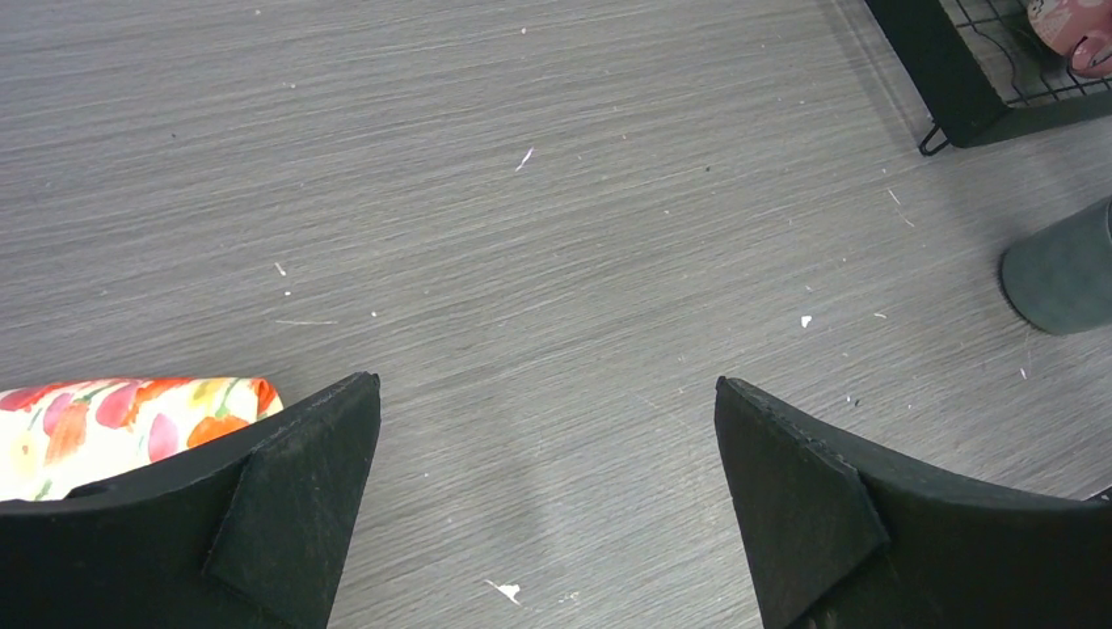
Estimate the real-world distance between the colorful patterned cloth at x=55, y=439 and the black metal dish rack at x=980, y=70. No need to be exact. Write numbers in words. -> Twenty-five inches
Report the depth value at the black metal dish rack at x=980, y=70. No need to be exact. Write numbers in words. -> Seventeen inches
